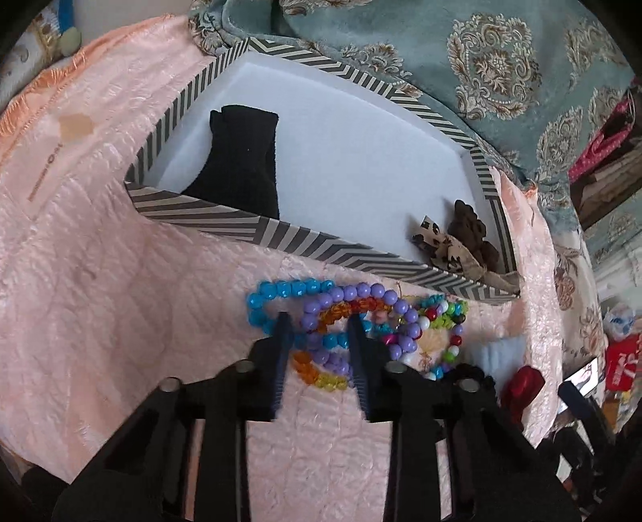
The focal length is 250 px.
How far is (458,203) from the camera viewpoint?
0.220m

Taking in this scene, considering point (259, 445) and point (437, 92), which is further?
point (437, 92)

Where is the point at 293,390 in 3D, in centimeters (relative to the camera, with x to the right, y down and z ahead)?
(-1.4, 7.0, 12.3)

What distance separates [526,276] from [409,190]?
25.6cm

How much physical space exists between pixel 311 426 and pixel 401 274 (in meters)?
0.112

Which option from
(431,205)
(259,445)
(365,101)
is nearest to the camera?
(259,445)

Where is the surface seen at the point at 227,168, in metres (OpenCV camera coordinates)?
(-0.048, -0.050, 0.119)

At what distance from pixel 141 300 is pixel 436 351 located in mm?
202

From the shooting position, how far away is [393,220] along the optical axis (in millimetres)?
195

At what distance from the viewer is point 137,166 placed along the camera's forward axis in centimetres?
10.0

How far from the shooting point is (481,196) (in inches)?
10.15

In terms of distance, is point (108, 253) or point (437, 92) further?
point (437, 92)

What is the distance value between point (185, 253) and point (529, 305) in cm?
40.2

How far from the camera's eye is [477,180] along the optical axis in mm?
267

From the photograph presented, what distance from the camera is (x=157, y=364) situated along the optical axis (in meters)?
0.100

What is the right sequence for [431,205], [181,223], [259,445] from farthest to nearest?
[431,205] > [181,223] > [259,445]

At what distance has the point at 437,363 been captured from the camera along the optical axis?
0.163 metres

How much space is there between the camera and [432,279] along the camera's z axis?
16.0 centimetres

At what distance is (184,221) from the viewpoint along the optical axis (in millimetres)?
123

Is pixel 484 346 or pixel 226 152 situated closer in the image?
pixel 226 152

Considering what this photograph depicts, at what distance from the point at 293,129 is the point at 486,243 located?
21.4cm

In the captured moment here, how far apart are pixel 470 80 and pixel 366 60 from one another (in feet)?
0.596

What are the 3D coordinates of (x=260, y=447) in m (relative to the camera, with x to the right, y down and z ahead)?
(-0.031, 0.099, 0.103)
